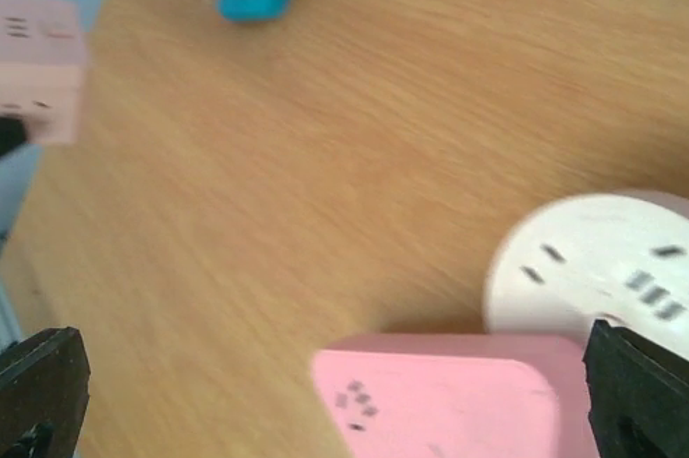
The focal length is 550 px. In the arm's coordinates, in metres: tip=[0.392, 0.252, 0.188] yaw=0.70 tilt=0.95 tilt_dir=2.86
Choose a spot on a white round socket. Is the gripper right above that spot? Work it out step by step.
White round socket: at (650, 263)
Going straight down, the gripper lands at: (563, 340)
Error right in the image ≈ 0.030 m
Error up in the image ≈ 0.025 m
Image right, in the arm's axes = (cos(yaw), sin(yaw)) = (cos(0.70), sin(0.70)) = (0.765, 0.644)
Image up, in the arm's axes = (-sin(yaw), cos(yaw)) = (-0.644, 0.765)
Move = error right × image right + error up × image up = 0.030 × (0.765, 0.644) + 0.025 × (-0.644, 0.765) = (0.007, 0.038) m
Goal = tip + move = (0.392, 0.252) + (0.007, 0.038) = (0.399, 0.290) m
Length of the move = √(0.007² + 0.038²) = 0.039 m
Lined up (within 0.02 m)? 0.039 ≥ 0.02, so no
